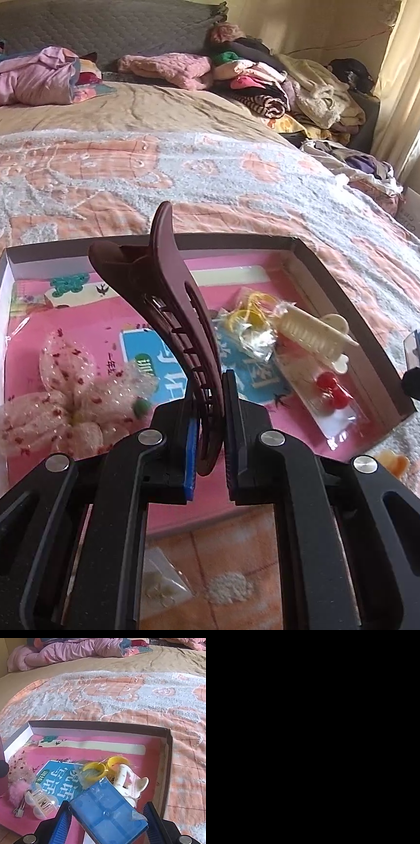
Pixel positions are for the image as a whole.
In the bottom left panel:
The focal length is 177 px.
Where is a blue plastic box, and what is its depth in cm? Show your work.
Location: (109, 821)
Opposite edges: (87, 833), (126, 800)
Apparent size = sqrt((126 - 87)**2 + (833 - 800)**2) = 51 px
Real size ~ 2.9 cm
Distance = focal length * real size / apparent size = 177 * 2.9 / 51 = 10.1 cm
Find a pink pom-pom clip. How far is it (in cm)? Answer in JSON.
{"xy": [18, 792], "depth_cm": 21.7}
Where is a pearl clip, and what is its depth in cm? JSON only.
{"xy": [40, 803], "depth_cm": 20.3}
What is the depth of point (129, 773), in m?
0.223
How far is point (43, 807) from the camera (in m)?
0.205
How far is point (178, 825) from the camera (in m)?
0.187
